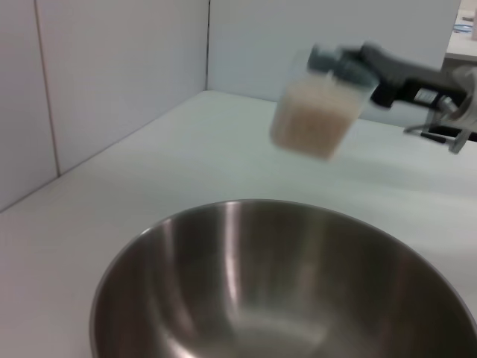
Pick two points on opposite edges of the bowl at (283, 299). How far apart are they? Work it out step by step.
True span ≈ 21.9 cm
Opposite edges: (101, 278), (445, 278)
Apparent span = 445 - 101 = 344 px
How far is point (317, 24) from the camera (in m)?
0.752
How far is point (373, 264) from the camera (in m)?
0.342
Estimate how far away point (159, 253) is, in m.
0.325
